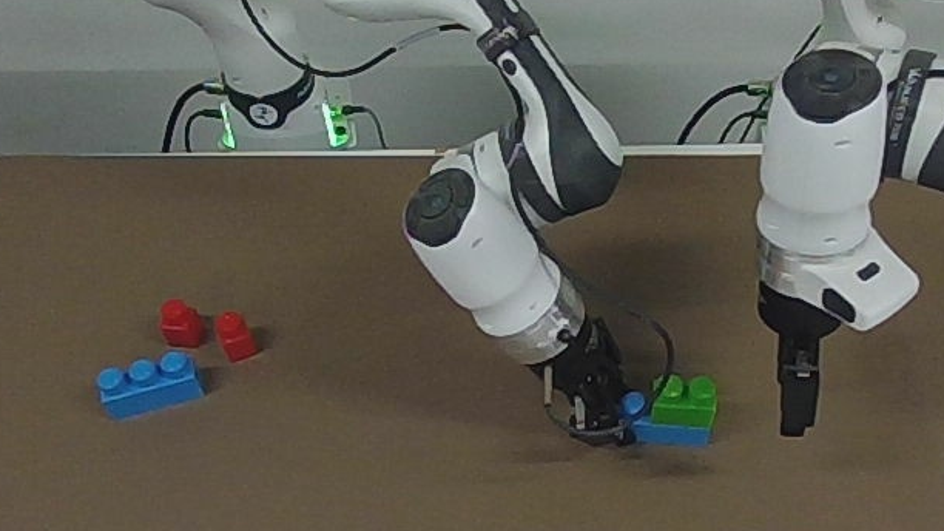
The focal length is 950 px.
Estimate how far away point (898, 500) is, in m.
0.962
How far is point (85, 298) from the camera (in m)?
1.090
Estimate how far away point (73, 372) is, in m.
1.030
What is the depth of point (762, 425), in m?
1.012
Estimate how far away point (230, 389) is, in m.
1.024
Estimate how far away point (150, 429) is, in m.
0.992
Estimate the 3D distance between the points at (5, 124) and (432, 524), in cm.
157.4
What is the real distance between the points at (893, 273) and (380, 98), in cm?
145.5
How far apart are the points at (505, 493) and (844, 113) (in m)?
0.511
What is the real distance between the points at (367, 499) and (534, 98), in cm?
43.2
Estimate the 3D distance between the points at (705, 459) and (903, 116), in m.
0.420
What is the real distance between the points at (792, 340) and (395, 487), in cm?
42.6
